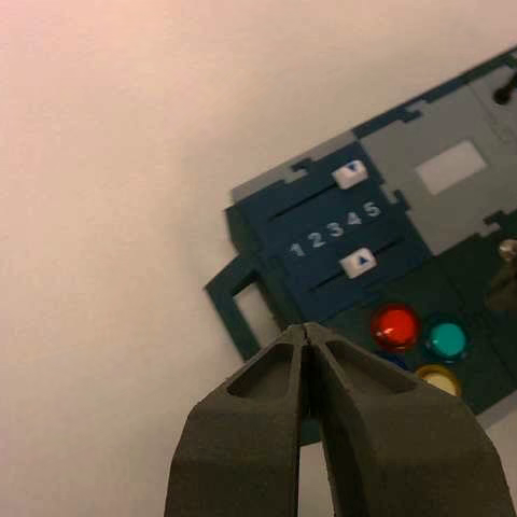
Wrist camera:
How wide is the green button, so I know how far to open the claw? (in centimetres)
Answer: 2.5 centimetres
